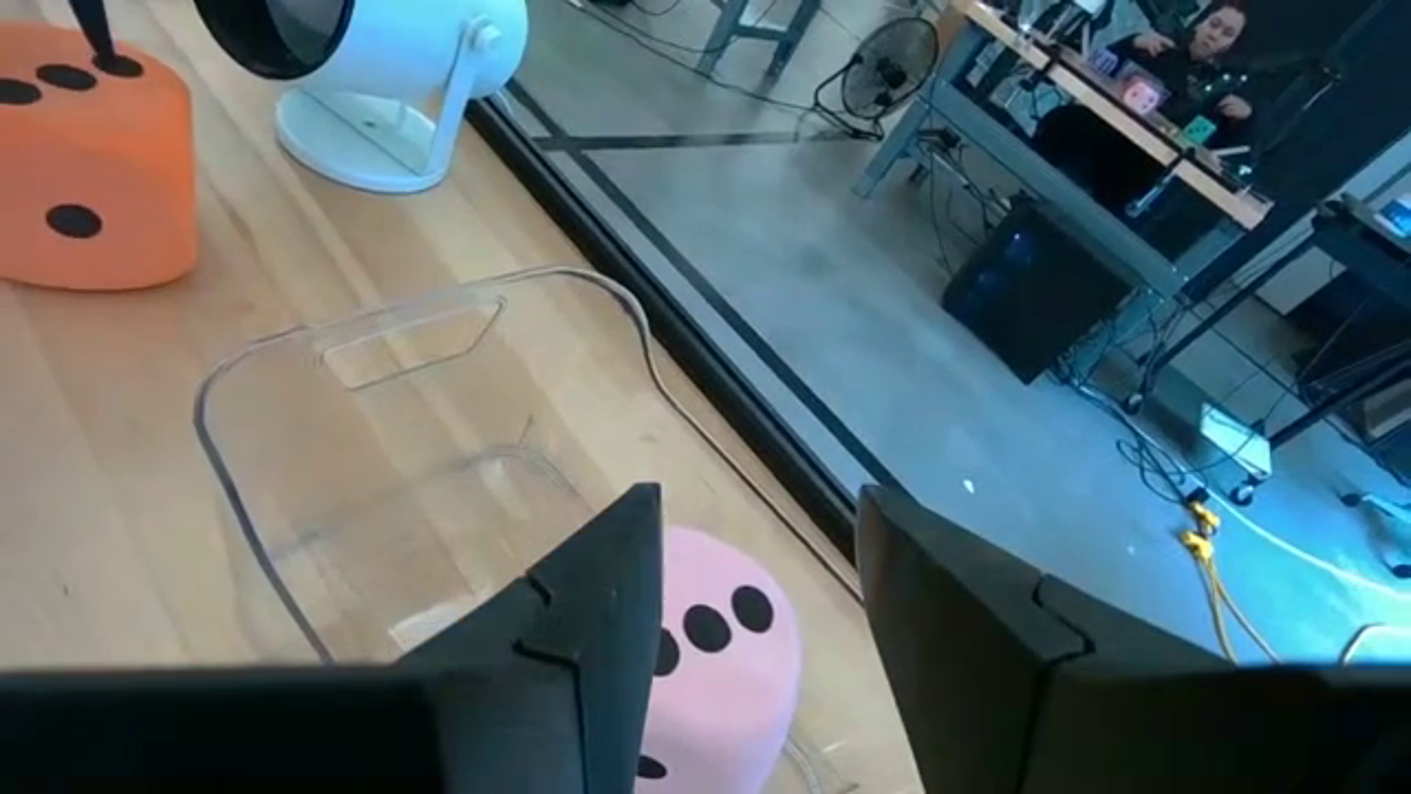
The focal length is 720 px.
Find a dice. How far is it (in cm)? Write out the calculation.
Pixel: (95, 122)
Edge pixels: (99, 67), (99, 290)
Apparent span = 290 - 67 = 223 px
Actual span ~ 9.1 cm
Depth = focal length * actual span / apparent span = 720 * 9.1 / 223 = 29.4 cm
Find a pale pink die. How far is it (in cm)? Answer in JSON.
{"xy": [728, 658], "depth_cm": 23.7}
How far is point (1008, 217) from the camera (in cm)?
252.2
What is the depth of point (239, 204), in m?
0.384
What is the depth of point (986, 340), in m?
2.701
